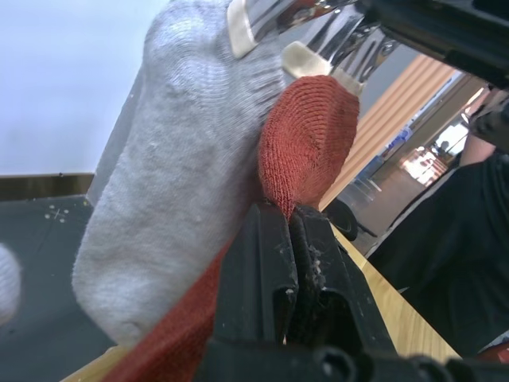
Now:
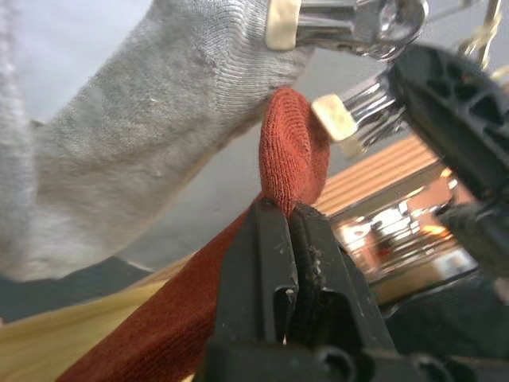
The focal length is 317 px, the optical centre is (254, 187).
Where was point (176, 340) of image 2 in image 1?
on the gripper
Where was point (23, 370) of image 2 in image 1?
out of view
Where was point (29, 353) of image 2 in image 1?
out of view
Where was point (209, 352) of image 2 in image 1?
on the gripper
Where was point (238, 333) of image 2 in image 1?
on the gripper
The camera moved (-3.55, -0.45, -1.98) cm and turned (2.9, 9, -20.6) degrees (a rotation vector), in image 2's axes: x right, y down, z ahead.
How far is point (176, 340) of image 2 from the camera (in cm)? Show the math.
Same point in image 1: it moves with the camera, so can't triangulate
Estimated depth ≈ 8.3 cm
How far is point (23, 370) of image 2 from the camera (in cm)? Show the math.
Same point in image 1: out of view, so can't triangulate
Estimated depth ≈ 18.7 cm
